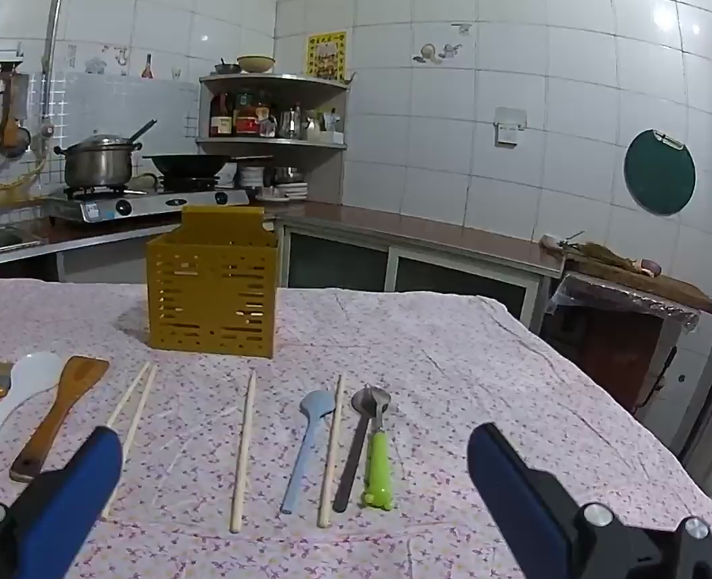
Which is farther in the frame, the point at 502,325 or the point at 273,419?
the point at 502,325

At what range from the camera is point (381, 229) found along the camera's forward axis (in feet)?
4.923

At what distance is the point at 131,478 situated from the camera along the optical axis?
0.833 ft

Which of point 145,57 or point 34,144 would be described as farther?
point 145,57

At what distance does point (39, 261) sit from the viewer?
0.926 m

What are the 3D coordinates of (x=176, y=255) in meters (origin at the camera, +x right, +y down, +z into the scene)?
(-0.199, -0.040, 0.435)

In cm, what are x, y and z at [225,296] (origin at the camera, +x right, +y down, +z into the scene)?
(-14.7, 0.8, 45.7)

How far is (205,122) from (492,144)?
139.8 cm

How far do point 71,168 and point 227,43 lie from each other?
123.5 cm

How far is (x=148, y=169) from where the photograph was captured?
5.519 ft

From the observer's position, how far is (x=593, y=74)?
4.617 feet

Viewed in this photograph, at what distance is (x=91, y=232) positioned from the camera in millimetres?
1033

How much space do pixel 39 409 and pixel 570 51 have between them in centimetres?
204.3

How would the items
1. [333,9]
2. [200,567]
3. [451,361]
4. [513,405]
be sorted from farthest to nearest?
[333,9] > [451,361] > [513,405] > [200,567]

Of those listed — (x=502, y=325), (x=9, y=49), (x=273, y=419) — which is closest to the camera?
(x=273, y=419)

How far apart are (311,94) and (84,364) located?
1.993m

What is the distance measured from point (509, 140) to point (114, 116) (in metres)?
1.722

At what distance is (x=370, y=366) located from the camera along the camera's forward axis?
0.486 m

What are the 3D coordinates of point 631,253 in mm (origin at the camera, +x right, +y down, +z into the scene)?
(1191, -158, 1498)

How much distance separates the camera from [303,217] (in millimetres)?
1623

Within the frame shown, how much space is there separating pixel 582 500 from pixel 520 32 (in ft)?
6.208

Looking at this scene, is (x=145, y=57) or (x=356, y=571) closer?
(x=356, y=571)

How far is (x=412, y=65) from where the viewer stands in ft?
5.949
